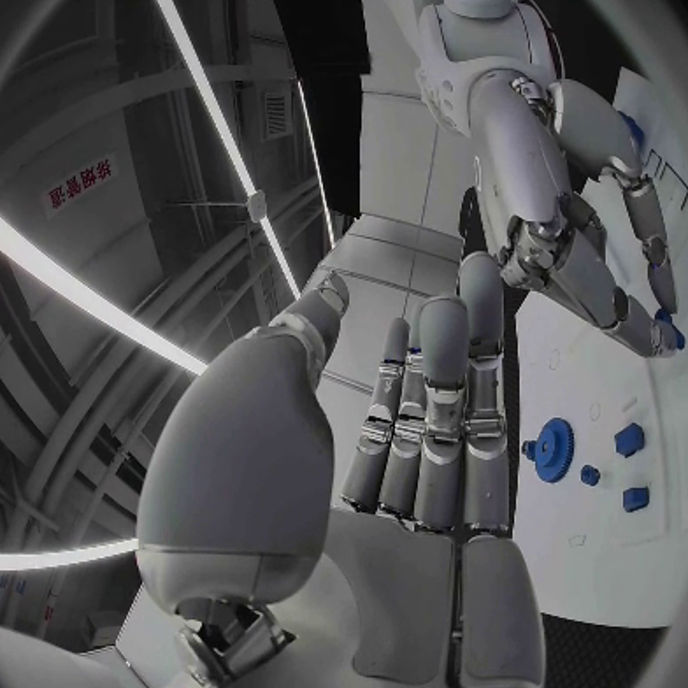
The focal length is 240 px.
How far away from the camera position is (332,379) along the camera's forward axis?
59.76 inches

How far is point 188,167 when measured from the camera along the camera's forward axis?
193.3 centimetres

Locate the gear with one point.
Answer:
[557, 444]

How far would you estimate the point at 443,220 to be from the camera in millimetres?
2004

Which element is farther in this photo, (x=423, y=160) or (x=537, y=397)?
(x=423, y=160)

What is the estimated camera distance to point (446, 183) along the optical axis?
1748 millimetres

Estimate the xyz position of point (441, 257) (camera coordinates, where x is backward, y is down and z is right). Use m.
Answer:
(-2.186, -0.688, 0.946)

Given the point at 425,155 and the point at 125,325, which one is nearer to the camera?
the point at 125,325

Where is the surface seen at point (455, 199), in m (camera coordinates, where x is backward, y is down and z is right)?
(-1.812, -1.004, 0.952)

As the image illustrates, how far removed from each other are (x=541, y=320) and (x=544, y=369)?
6.9 centimetres

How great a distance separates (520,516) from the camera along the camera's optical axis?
230mm

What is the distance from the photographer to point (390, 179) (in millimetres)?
1922

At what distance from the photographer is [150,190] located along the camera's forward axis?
1689mm

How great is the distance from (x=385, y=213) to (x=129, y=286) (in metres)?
2.355

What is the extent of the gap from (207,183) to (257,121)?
4.572 feet

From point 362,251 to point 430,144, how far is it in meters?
0.965

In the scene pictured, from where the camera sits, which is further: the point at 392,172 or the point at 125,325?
the point at 392,172

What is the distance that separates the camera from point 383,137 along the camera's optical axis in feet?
5.483
